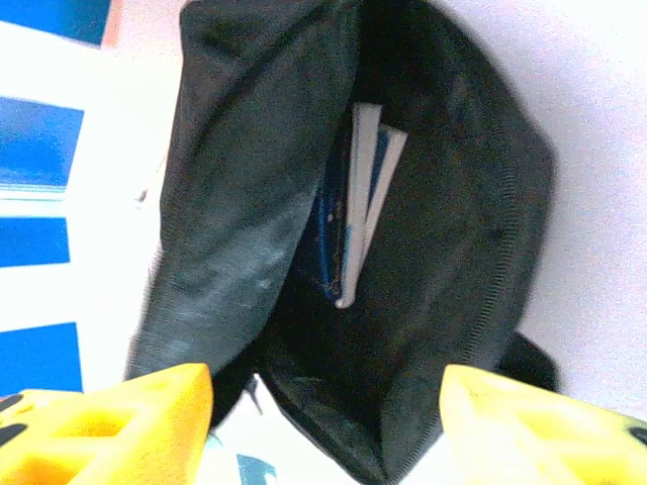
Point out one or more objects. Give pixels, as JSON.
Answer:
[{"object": "gaping bag", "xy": [475, 222]}]

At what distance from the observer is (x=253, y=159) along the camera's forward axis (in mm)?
171

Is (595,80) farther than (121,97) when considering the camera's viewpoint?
No

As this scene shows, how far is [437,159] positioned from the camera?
0.786 feet

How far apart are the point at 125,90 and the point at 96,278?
1.264 ft

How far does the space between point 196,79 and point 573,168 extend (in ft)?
0.998

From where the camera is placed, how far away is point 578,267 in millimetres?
203

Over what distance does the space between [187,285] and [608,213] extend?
20.2 centimetres

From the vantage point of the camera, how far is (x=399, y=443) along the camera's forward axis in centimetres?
19.2

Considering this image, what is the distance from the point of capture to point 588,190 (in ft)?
0.652

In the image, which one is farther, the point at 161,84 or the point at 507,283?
the point at 161,84

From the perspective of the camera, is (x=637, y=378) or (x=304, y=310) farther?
(x=304, y=310)

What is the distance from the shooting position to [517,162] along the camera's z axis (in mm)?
160

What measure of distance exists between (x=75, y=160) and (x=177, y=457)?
0.748 metres

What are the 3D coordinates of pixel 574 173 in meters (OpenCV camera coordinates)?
(0.131, -0.036, 0.204)

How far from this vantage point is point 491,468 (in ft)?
0.225

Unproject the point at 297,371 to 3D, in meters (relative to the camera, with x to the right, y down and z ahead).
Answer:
(-0.017, 0.093, 0.287)

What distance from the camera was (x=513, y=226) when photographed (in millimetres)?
160
